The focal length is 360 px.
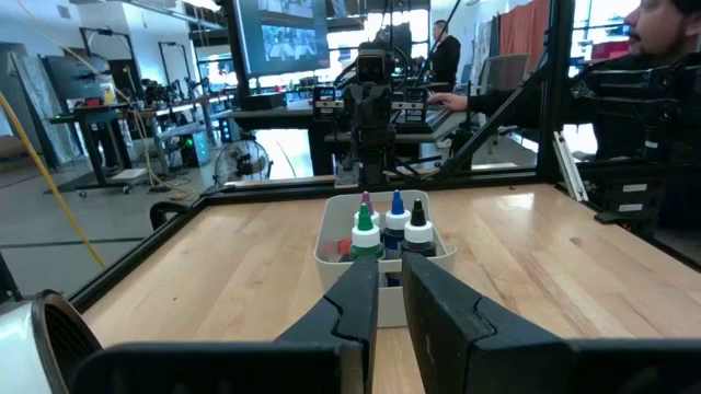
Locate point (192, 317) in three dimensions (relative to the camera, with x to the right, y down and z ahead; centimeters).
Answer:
(-18.2, 13.2, 39.8)

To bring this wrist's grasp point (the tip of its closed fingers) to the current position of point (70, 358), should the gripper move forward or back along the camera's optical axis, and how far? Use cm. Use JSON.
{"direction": "forward", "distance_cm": 6.1}

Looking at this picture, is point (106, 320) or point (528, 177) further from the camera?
point (528, 177)

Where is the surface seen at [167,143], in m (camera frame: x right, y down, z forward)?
(-2.193, -0.670, 4.154)

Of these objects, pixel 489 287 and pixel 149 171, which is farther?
pixel 149 171

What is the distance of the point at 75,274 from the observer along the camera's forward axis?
2230 mm

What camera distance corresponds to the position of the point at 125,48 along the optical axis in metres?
4.412

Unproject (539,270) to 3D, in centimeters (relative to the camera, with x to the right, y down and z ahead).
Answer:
(22.7, 8.5, 43.0)

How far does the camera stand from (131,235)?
269.6cm

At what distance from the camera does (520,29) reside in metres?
3.649

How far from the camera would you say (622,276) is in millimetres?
404

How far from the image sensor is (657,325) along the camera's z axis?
12.91 inches

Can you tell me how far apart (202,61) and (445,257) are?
5083mm

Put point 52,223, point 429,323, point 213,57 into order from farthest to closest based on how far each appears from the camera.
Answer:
point 213,57 > point 52,223 > point 429,323

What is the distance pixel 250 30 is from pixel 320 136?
0.425 m

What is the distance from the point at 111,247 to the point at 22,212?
5.727ft

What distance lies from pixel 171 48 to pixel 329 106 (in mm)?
5091

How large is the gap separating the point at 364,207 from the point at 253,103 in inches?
39.47

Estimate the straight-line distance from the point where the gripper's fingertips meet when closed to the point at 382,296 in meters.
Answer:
0.239

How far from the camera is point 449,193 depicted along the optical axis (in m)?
0.712

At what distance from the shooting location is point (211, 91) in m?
4.515

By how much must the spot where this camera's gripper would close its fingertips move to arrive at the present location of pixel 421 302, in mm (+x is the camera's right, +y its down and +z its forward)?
(6, 5, -25)

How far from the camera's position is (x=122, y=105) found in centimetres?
379.2

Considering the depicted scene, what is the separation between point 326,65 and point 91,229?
8.283 ft

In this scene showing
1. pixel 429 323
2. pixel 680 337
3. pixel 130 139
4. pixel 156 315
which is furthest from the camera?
pixel 130 139

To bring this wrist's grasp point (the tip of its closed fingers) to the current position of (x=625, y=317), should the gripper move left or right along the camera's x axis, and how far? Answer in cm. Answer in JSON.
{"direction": "right", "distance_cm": 25.4}

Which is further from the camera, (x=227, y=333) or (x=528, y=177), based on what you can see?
(x=528, y=177)
